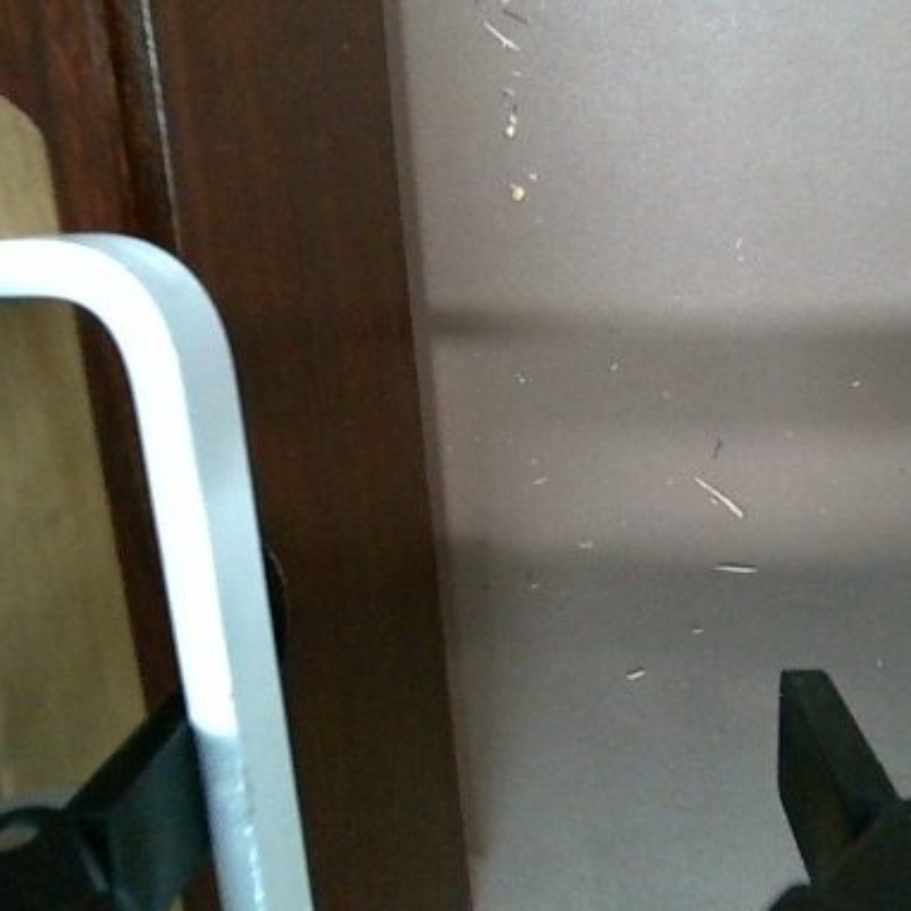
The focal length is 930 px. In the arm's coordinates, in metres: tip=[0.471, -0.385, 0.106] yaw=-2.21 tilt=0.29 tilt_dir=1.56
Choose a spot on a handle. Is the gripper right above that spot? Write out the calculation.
Handle: at (196, 499)
Spot straight below the gripper: (614, 476)
Error right in the image ≈ -0.026 m
Error up in the image ≈ 0.057 m (as if seen from straight overhead; perspective puts the point's pixel below the landing spot)
Image right, in the arm's axes = (cos(yaw), sin(yaw)) = (cos(-2.21), sin(-2.21)) = (-0.597, -0.803)
Image up, in the arm's axes = (-sin(yaw), cos(yaw)) = (0.803, -0.597)
Move = error right * image right + error up * image up = -0.026 * (-0.597, -0.803) + 0.057 * (0.803, -0.597) = (0.061, -0.013) m
Target = tip + move = (0.471, -0.385) + (0.061, -0.013) = (0.532, -0.398) m
Length of the move = sqrt(0.061^2 + (-0.013)^2) = 0.062 m
Lined up (within 0.02 m)? 0.062 >= 0.02, so no
